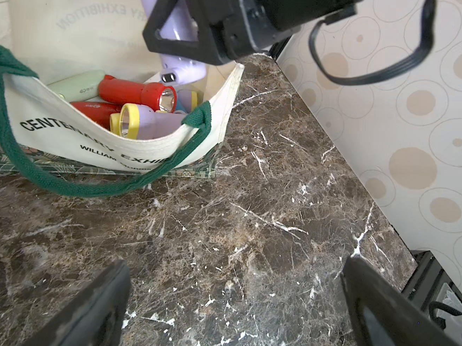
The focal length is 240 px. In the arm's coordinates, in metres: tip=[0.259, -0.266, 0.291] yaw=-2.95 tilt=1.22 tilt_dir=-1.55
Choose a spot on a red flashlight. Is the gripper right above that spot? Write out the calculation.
Red flashlight: at (121, 91)
Spot straight below the gripper: (138, 328)
Error right in the image ≈ -0.104 m
Error up in the image ≈ 0.250 m
Image right, in the arm's axes = (cos(yaw), sin(yaw)) = (cos(-2.95), sin(-2.95)) = (-0.982, -0.190)
Image up, in the arm's axes = (-sin(yaw), cos(yaw)) = (0.190, -0.982)
Move = error right * image right + error up * image up = -0.104 * (-0.982, -0.190) + 0.250 * (0.190, -0.982) = (0.150, -0.226) m
New position = tip + move = (0.259, -0.266) + (0.150, -0.226) = (0.409, -0.492) m
Distance to move = sqrt(0.150^2 + (-0.226)^2) = 0.271 m
Lined up (within 0.02 m)? 0.271 >= 0.02, so no
